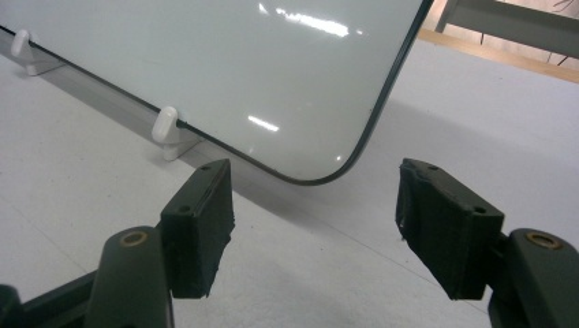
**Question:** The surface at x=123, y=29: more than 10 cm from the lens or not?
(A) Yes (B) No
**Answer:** A

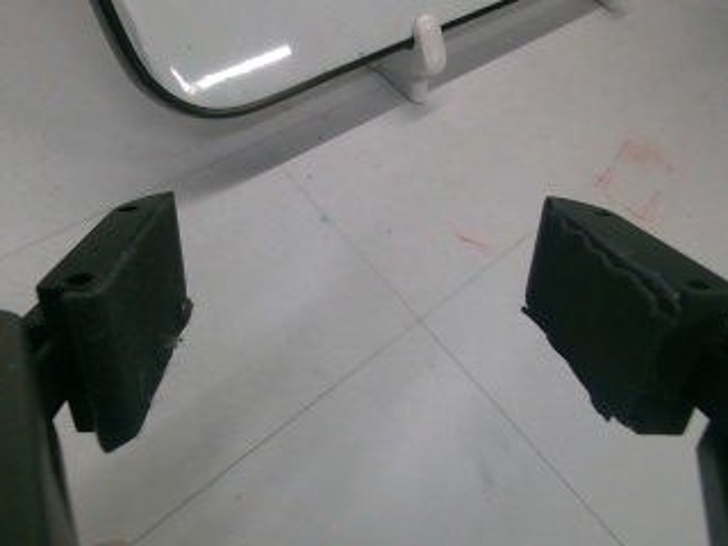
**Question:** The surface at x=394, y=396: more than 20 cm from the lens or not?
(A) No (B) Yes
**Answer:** A

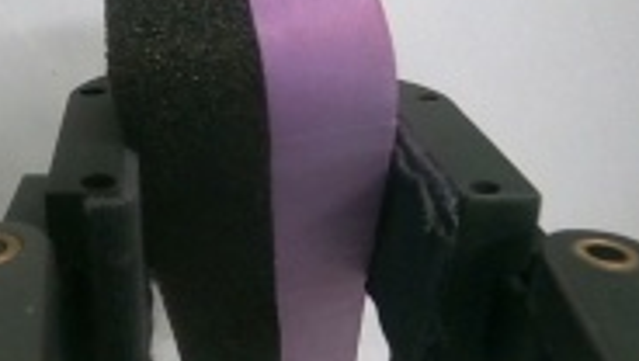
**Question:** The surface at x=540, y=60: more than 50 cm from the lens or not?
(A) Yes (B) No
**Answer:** B

